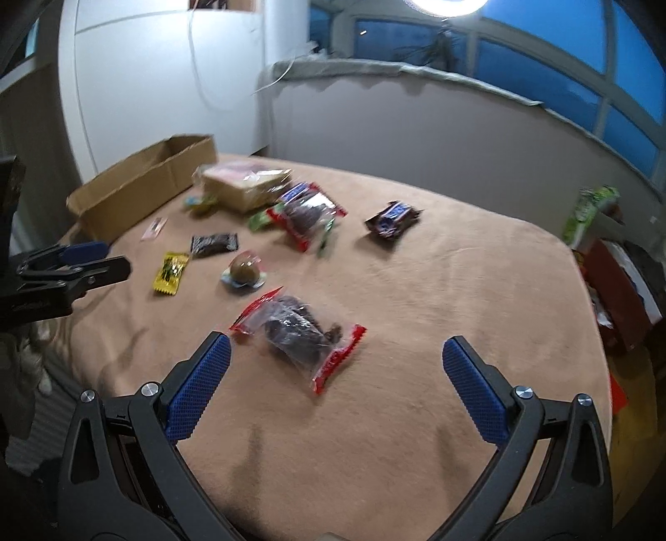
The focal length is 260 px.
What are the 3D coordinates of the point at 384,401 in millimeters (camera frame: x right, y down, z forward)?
(32, 88, 143)

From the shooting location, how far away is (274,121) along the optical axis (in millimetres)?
799

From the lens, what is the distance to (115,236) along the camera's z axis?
0.25 meters

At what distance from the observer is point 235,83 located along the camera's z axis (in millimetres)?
597

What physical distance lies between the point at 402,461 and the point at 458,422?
0.04 meters

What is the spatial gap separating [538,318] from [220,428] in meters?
0.28

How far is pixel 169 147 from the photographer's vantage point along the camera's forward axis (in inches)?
16.22

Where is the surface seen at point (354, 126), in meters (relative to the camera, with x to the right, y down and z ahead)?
(0.059, -0.424, 0.715)

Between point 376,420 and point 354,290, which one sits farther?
point 354,290

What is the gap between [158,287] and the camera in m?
0.20

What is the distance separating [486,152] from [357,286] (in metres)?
0.66

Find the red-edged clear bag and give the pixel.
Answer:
[297,333]

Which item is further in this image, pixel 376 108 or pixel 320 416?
pixel 376 108

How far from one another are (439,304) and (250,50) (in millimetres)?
881

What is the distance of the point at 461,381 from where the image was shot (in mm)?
85

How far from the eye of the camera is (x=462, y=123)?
22.73 inches

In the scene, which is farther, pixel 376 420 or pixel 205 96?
pixel 205 96

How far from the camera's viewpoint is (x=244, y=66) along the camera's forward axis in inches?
23.16
